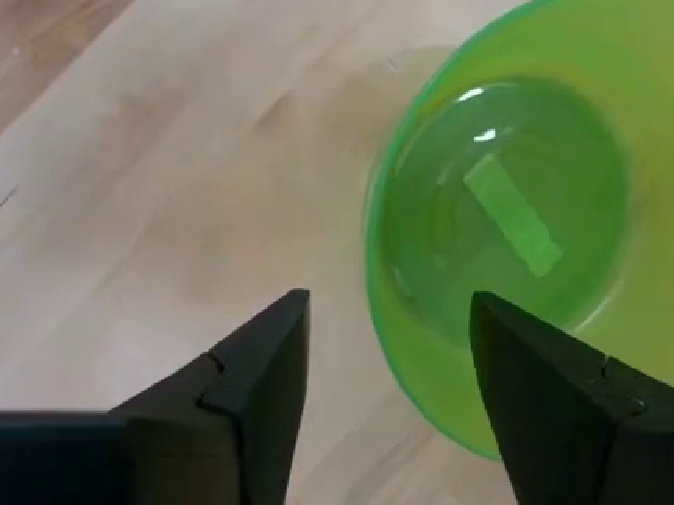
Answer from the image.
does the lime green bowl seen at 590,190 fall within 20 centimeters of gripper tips yep
